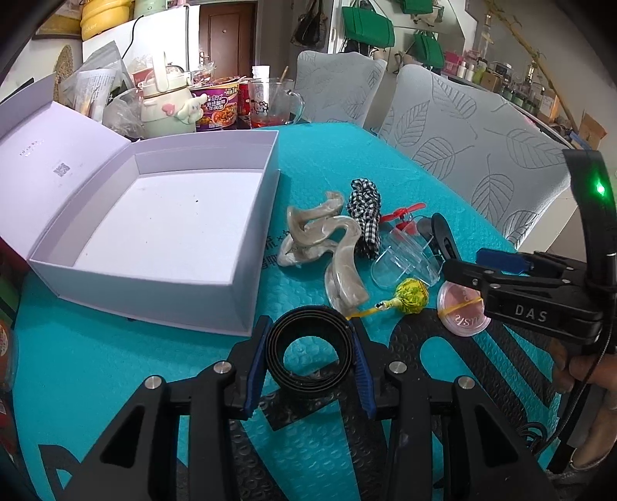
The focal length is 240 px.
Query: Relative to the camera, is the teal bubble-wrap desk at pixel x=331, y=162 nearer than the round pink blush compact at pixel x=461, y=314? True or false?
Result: False
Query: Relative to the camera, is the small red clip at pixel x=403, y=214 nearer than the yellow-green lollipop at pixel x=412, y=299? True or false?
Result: False
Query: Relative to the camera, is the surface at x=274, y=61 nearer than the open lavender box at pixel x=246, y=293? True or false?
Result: False
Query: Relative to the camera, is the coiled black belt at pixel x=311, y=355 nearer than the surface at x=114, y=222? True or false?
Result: True
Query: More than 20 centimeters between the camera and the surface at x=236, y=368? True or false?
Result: False
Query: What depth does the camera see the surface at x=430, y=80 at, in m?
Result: Maybe 0.362 meters.
